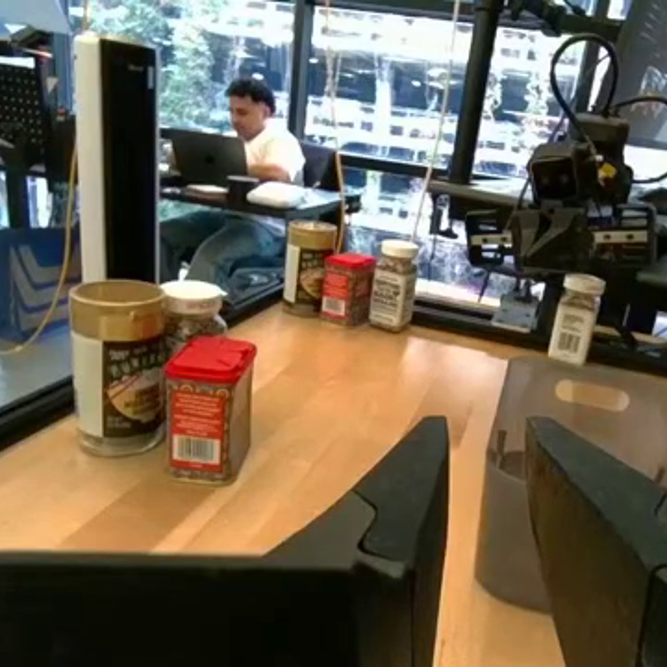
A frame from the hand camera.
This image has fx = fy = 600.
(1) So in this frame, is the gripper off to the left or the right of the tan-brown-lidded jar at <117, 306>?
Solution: right
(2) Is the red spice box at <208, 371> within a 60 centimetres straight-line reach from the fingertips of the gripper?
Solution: yes
